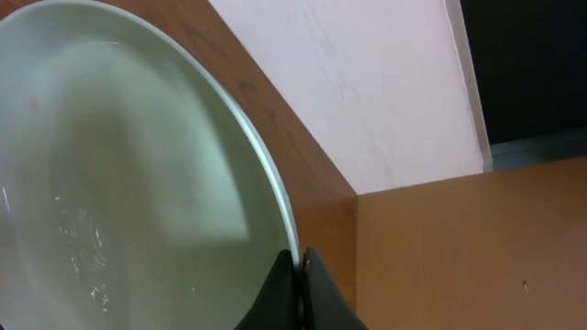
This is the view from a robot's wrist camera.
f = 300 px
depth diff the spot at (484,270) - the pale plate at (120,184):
517 millimetres
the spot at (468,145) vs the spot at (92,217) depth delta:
583 millimetres
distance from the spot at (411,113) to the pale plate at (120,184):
650 millimetres
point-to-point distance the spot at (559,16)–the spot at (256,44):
515 millimetres
